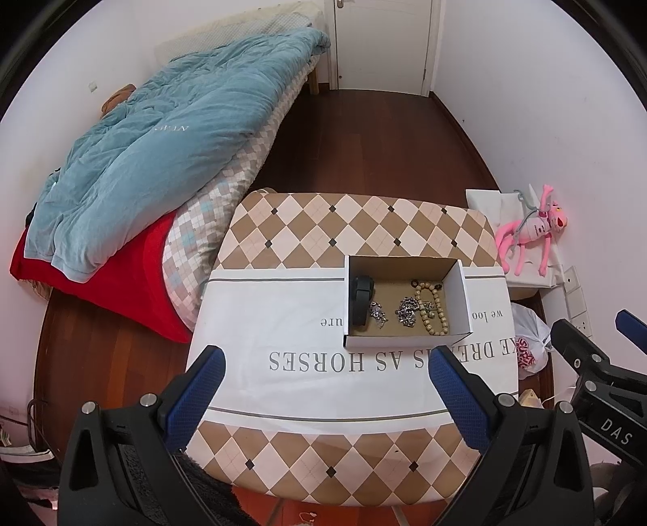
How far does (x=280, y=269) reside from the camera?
1.425 ft

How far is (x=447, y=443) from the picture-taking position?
0.278m

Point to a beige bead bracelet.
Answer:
(433, 310)

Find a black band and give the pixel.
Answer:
[361, 300]

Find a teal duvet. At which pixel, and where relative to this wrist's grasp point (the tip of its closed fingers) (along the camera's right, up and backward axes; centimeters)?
(162, 146), offset (-35.5, 31.6, -27.1)

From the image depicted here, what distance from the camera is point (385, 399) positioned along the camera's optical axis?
0.322m

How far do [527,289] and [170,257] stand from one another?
1100 mm

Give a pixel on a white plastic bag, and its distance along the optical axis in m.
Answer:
(530, 344), 0.572 m

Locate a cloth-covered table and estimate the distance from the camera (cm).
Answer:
(283,324), 38.7 cm

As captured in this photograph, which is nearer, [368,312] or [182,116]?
[368,312]

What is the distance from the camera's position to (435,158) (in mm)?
1280

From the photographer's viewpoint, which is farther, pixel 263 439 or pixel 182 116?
pixel 182 116

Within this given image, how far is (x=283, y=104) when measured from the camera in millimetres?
849

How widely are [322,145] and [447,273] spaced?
49.73 inches

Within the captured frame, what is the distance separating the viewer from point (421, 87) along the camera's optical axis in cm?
168.9

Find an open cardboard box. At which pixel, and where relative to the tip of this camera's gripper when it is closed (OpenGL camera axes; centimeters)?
[461, 300], offset (20.3, -0.2, -19.8)

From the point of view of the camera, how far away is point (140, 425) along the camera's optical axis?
0.165 ft

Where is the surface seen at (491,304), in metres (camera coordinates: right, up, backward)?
(0.305, -0.053, -0.380)

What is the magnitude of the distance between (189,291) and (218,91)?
0.563 meters

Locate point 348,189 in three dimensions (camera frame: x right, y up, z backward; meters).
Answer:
(0.112, 0.414, -1.159)

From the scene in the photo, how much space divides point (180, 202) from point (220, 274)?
19.9 centimetres

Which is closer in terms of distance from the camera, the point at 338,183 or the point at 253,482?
the point at 253,482

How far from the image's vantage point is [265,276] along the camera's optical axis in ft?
1.407
